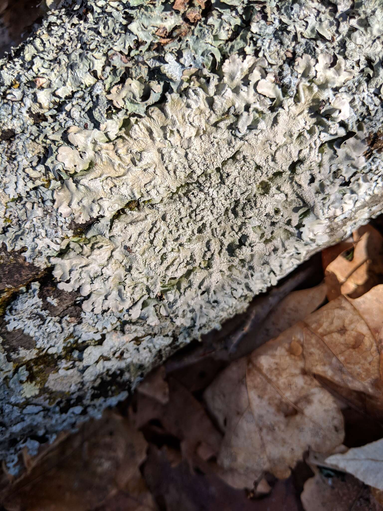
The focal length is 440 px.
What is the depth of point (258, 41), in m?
0.114
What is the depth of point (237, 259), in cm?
15.0
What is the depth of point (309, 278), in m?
0.196
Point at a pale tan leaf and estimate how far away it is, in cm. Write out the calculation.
Location: (271, 414)
Edge pixels: (235, 486), (301, 353)
Span in the image = sqrt((301 - 235)**2 + (486 - 353)**2) = 148 px
True span ~ 6.2 cm
Distance = focal length * true span / span in the image = 440 * 6.2 / 148 = 18.4 cm
